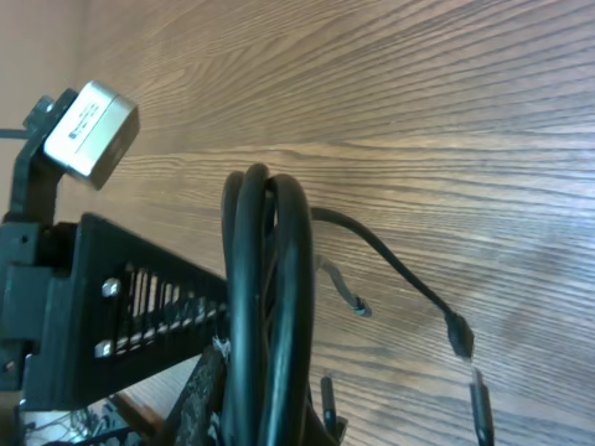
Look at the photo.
Prompt: What distance is the surface at (496,388) from the camera at? Reply in plain English.
Response: Depth: 263 millimeters.

Prompt: What distance is the surface at (213,276) from the camera at? Reply in plain English.
Response: Depth: 162 millimeters.

Prompt: What distance is the surface at (448,160) from the camera at? Reply in plain English.
Response: Depth: 298 millimeters.

Prompt: What distance is the surface at (102,25) from the camera at? Reply in plain English.
Response: Depth: 796 millimeters.

Prompt: What distance is the surface at (123,374) from the camera at? Reply in plain English.
Response: Depth: 136 millimeters.

